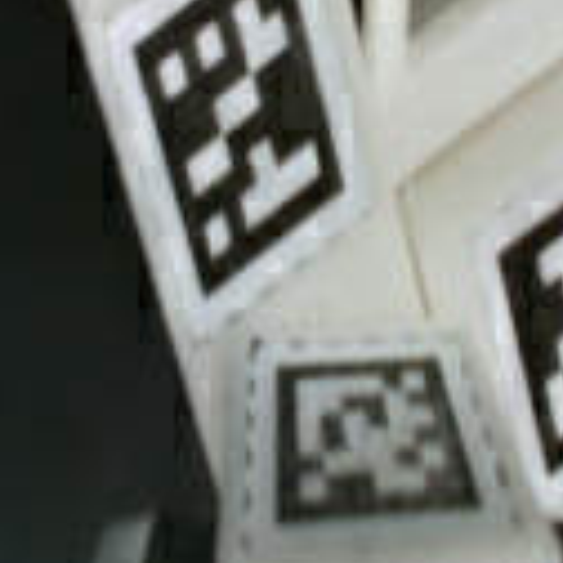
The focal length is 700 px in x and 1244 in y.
> Point column 319, row 2 is how far from the camera?
I'd estimate 8.5 cm.
> Find the depth of point column 207, row 225.
9.0 cm.
> How far away does point column 529, row 337 sit from the point where this was shot?
That's 9.3 cm.
> how far away is point column 382, row 167 from the camera in this shot
About 8.9 cm.
> How far is point column 239, row 234 from where the picture was taken?
That's 9.0 cm.
> Please give distance of point column 382, row 167 from point column 319, row 2.
They're about 1.4 cm apart.
